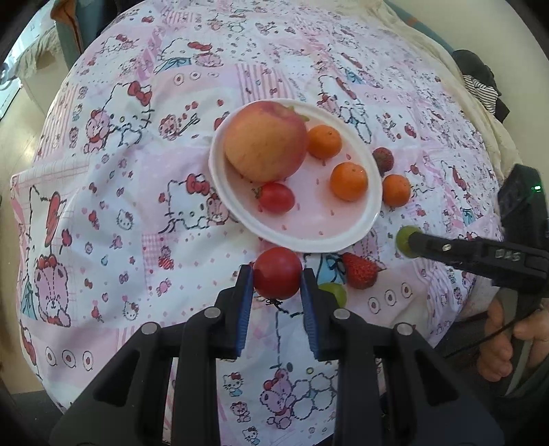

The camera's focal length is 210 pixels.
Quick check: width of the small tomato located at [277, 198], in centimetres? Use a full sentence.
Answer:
The real-world width of the small tomato located at [277, 198] is close to 3.5 cm.
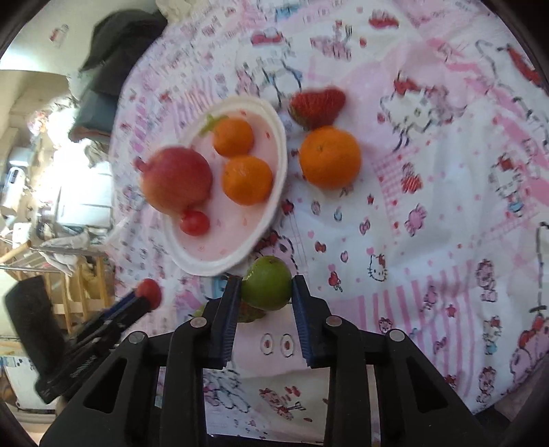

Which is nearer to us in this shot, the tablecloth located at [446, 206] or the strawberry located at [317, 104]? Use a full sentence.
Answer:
Of the tablecloth located at [446, 206] and the strawberry located at [317, 104], nearest the camera position is the tablecloth.
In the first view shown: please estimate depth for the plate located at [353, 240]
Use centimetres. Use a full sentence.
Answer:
The camera sees the plate located at [353, 240] at a depth of 19.7 cm.
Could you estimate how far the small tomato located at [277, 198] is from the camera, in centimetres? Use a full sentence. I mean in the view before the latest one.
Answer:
From the lens, the small tomato located at [277, 198] is about 19.8 cm away.
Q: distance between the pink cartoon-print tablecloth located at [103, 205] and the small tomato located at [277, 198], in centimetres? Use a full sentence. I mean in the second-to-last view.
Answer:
The direct distance between the pink cartoon-print tablecloth located at [103, 205] and the small tomato located at [277, 198] works out to 16.3 cm.
